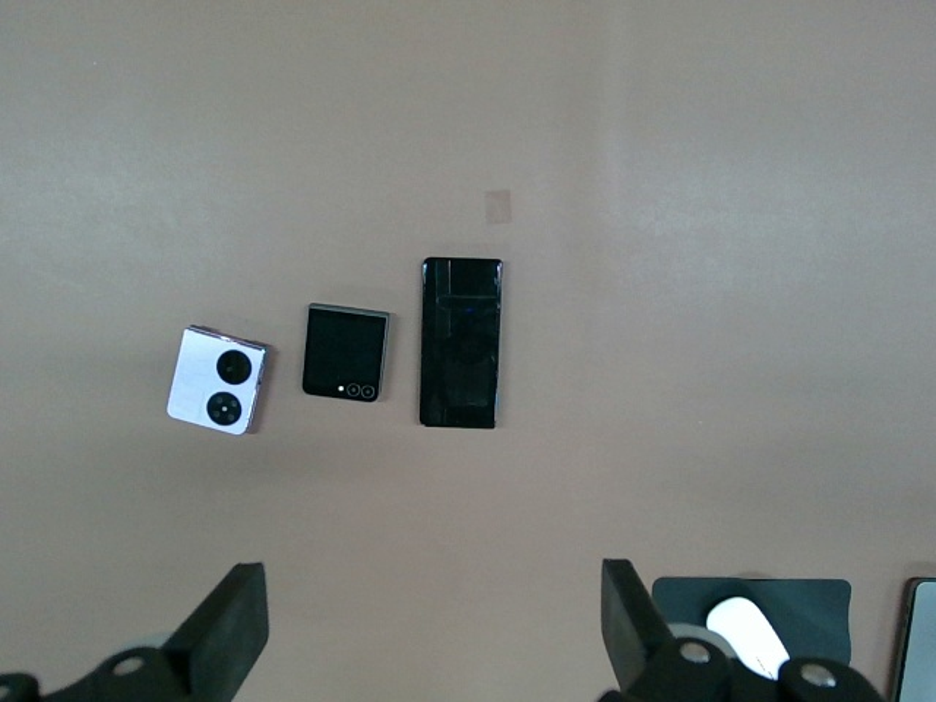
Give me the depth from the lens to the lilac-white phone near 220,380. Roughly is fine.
roughly 52 centimetres
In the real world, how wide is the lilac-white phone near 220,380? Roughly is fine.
roughly 8 centimetres
